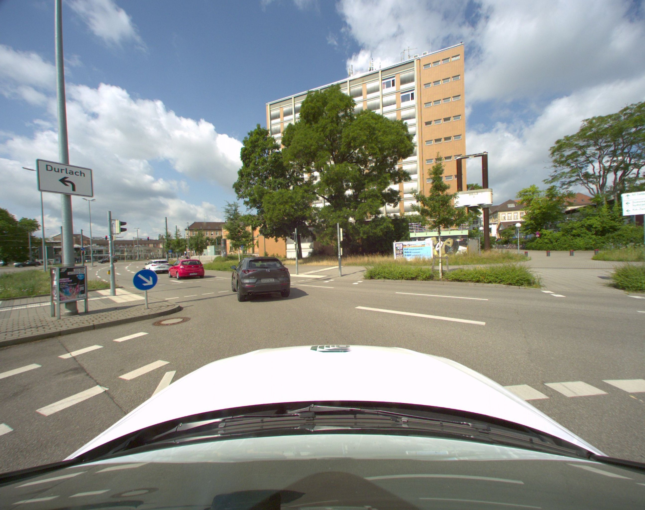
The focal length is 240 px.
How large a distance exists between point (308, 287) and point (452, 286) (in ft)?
20.7

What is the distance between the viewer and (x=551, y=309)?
19.9 ft

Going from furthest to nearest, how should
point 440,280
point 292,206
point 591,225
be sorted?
point 591,225, point 292,206, point 440,280

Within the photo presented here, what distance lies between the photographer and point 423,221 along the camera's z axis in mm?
12301

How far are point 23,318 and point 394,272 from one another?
43.3 feet

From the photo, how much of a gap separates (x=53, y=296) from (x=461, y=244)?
84.3ft

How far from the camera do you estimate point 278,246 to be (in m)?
45.3

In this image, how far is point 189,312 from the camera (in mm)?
6748

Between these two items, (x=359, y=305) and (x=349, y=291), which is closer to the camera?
(x=359, y=305)

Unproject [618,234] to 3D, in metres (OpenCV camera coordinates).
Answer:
(35.76, -2.32, 29.57)

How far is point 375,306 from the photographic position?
689 centimetres

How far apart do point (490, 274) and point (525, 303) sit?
4.00 metres

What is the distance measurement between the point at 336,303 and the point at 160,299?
6.23m

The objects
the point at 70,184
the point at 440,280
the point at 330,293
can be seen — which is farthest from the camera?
the point at 440,280

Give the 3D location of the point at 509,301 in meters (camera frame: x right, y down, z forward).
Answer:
(5.40, 1.41, 7.15)

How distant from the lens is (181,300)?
8.76 metres

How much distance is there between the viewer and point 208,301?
8399mm

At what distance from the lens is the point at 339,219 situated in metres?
23.5

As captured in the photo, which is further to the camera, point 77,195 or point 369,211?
point 369,211

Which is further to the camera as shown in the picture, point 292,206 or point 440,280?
point 292,206

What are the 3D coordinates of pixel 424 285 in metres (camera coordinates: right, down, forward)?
(4.49, 1.43, 11.11)

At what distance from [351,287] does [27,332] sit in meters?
9.38

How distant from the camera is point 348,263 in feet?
76.6
